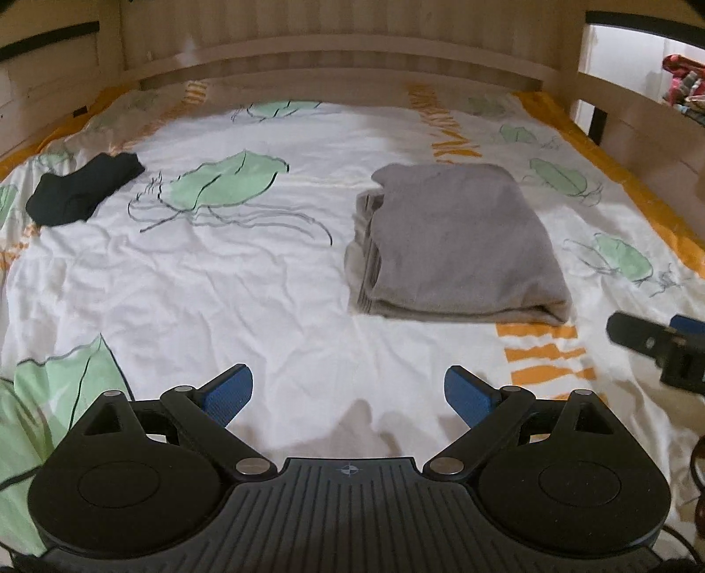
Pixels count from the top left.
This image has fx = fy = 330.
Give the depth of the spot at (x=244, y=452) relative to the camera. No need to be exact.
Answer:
about 66 millimeters
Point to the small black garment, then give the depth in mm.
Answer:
(x=84, y=187), 445 millimeters
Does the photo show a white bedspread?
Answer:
yes
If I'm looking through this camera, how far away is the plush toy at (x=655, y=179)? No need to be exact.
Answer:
no plush toy in view
